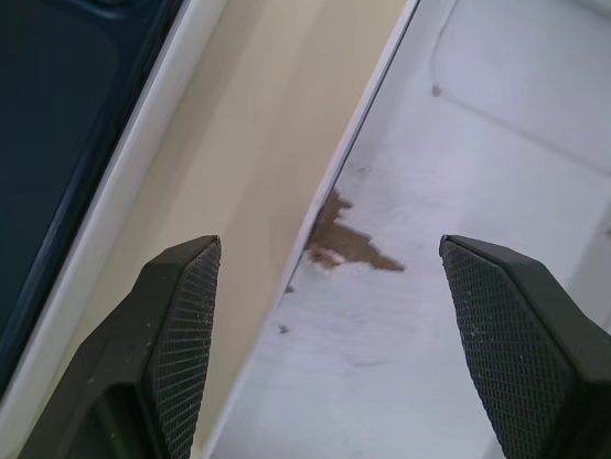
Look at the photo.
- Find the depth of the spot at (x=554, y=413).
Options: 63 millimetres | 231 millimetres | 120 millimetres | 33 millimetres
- 63 millimetres
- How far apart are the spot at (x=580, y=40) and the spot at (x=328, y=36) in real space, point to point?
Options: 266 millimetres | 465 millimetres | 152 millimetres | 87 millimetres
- 87 millimetres
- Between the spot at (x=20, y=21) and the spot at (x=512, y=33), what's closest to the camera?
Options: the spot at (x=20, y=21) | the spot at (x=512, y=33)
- the spot at (x=20, y=21)
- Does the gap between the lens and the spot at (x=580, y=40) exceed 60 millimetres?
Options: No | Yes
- Yes
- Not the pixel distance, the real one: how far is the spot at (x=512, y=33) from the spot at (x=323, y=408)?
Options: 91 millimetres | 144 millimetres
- 144 millimetres
